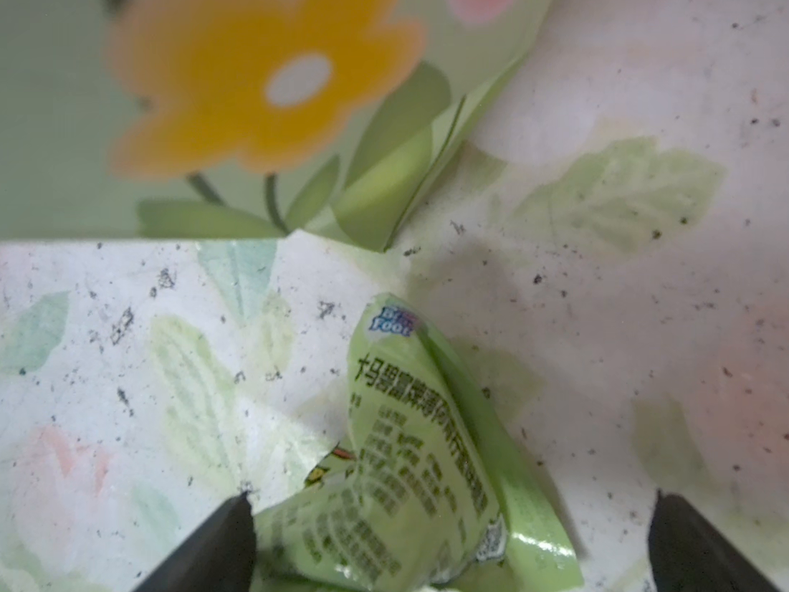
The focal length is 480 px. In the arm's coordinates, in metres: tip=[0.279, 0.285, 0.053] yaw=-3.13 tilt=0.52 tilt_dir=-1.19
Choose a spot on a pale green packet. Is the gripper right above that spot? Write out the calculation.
Pale green packet: at (420, 505)
Spot straight below the gripper: (450, 516)
Offset right in the image ≈ -0.005 m
Offset up in the image ≈ 0.003 m
Image right, in the arm's axes = (cos(yaw), sin(yaw)) = (cos(-3.13), sin(-3.13)) = (-1.000, -0.012)
Image up, in the arm's axes = (-sin(yaw), cos(yaw)) = (0.012, -1.000)
Move = offset right · image right + offset up · image up = -0.005 · (-1.000, -0.012) + 0.003 · (0.012, -1.000) = (0.005, -0.003) m
New position = tip + move = (0.279, 0.285) + (0.005, -0.003) = (0.284, 0.282) m
Length of the move = √(0.005² + (-0.003)²) = 0.006 m
Lined up (within 0.02 m)? 0.006 < 0.02, so yes
